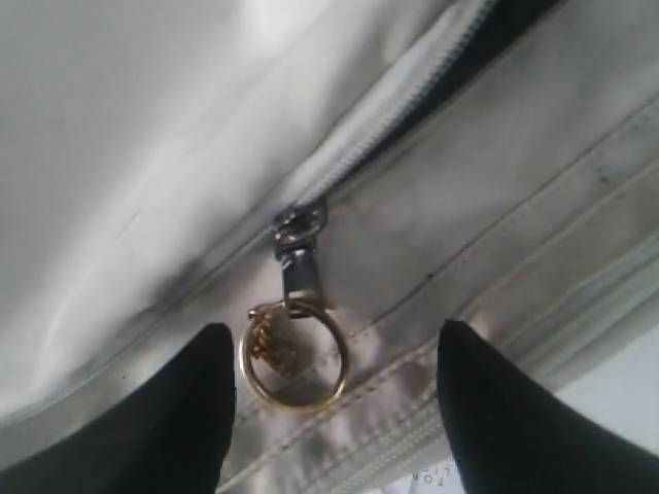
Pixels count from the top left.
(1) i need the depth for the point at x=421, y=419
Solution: 12.4 cm
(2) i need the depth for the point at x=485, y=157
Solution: 13.1 cm
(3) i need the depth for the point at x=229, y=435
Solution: 12.6 cm
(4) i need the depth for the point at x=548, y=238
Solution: 12.8 cm
